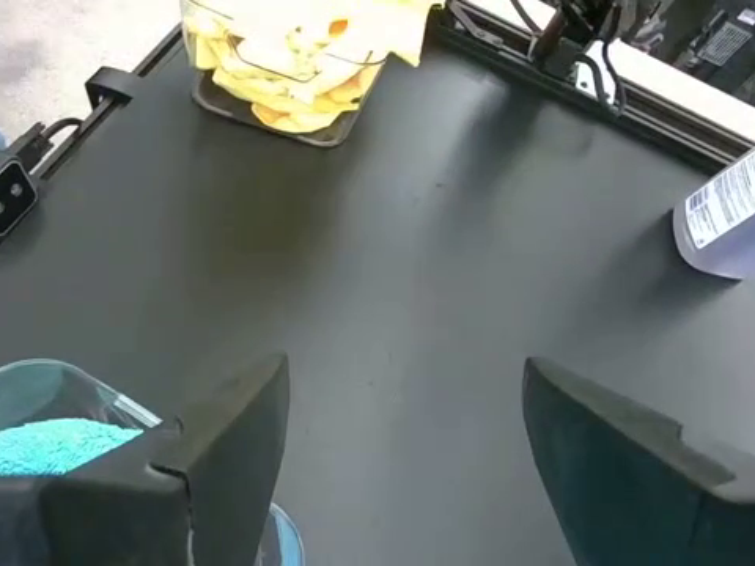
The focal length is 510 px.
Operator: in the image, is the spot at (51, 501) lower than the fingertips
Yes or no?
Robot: Yes.
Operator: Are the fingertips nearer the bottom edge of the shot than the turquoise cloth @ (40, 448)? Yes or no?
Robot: No.
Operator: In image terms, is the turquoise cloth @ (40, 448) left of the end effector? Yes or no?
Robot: Yes.
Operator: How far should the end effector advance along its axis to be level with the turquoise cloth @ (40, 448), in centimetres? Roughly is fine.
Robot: 9
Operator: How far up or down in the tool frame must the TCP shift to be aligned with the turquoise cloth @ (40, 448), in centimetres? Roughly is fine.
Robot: down: 9
